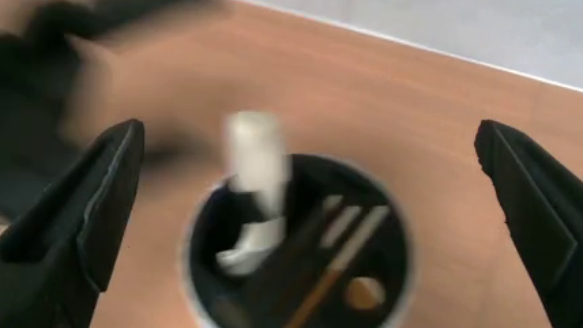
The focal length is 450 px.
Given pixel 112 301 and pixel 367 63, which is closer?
pixel 112 301

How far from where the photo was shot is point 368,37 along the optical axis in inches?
29.89

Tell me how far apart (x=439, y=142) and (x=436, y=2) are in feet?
0.676

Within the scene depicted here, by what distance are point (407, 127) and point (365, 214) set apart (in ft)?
1.190

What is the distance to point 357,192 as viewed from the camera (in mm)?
321

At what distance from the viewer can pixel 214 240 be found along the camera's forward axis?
30.7 centimetres

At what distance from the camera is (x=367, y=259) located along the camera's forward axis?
29.4 cm

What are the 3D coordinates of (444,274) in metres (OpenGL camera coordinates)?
(0.168, -0.121, -0.498)

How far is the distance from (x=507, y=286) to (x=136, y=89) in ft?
1.991

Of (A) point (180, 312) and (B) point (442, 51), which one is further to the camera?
(B) point (442, 51)

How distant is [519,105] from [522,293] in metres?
0.277

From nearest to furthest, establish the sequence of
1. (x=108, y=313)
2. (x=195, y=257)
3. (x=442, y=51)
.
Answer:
1. (x=195, y=257)
2. (x=108, y=313)
3. (x=442, y=51)

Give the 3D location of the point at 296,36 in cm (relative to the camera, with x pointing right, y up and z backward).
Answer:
(0.7, 23.3, -79.6)

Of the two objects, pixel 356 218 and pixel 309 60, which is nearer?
pixel 356 218

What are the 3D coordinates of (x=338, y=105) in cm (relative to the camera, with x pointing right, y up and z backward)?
(7.1, 9.0, -68.2)

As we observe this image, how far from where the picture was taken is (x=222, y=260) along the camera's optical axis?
29.9 cm

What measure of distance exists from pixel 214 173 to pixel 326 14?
34.9 cm

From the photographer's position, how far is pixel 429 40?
68.7 cm

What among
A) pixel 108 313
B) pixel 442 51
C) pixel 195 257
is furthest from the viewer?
pixel 442 51

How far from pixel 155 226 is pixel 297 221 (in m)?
0.302

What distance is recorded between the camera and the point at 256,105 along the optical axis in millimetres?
689

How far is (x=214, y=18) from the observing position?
855 mm

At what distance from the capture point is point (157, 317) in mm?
482
